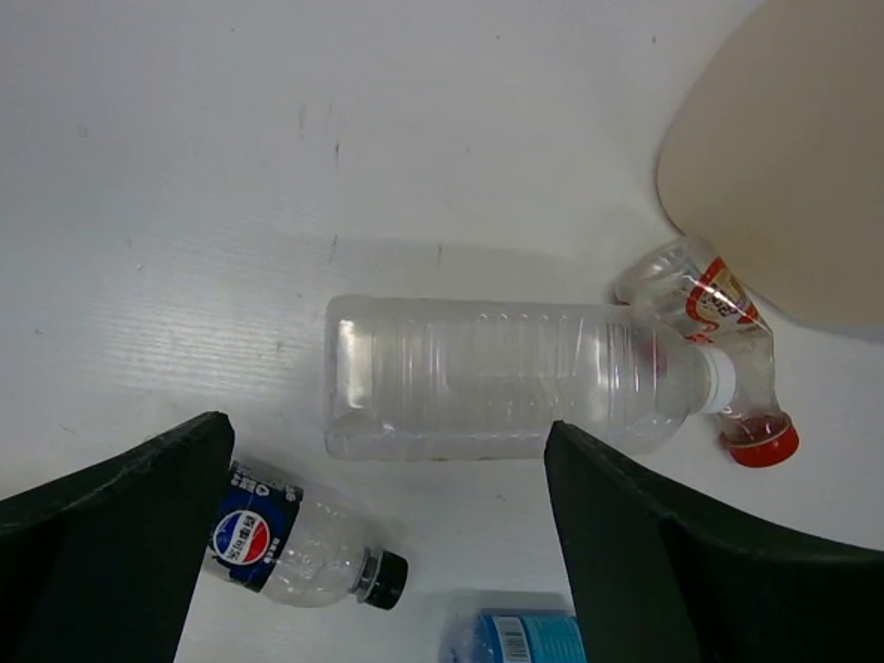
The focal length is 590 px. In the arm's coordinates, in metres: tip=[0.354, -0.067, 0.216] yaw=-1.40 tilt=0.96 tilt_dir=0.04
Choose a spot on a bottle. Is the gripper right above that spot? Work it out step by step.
Bottle: at (431, 379)
Going straight down, the gripper lands at: (348, 414)
Offset right in the image ≈ 0.039 m
Offset up in the image ≈ 0.017 m
Image right, in the arm's axes = (cos(yaw), sin(yaw)) = (cos(-1.40), sin(-1.40)) = (0.170, -0.985)
Image up, in the arm's axes = (-sin(yaw), cos(yaw)) = (0.985, 0.170)
Move = offset right * image right + offset up * image up = 0.039 * (0.170, -0.985) + 0.017 * (0.985, 0.170) = (0.023, -0.036) m
Target = tip + move = (0.354, -0.067) + (0.023, -0.036) = (0.377, -0.103) m
Distance to move = sqrt(0.023^2 + (-0.036)^2) = 0.043 m
Lined up (within 0.02 m)? 0.043 >= 0.02, so no
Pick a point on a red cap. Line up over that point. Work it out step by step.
Red cap: at (769, 453)
Going straight down, the gripper lands at: (348, 414)
Offset right in the image ≈ 0.260 m
Offset up in the image ≈ -0.024 m
Image right, in the arm's axes = (cos(yaw), sin(yaw)) = (cos(-1.40), sin(-1.40)) = (0.170, -0.985)
Image up, in the arm's axes = (-sin(yaw), cos(yaw)) = (0.985, 0.170)
Move = offset right * image right + offset up * image up = 0.260 * (0.170, -0.985) + (-0.024) * (0.985, 0.170) = (0.021, -0.260) m
Target = tip + move = (0.354, -0.067) + (0.021, -0.260) = (0.375, -0.327) m
Distance to move = sqrt(0.021^2 + (-0.260)^2) = 0.261 m
Lined up before the move (within 0.02 m)? 0.261 >= 0.02, so no
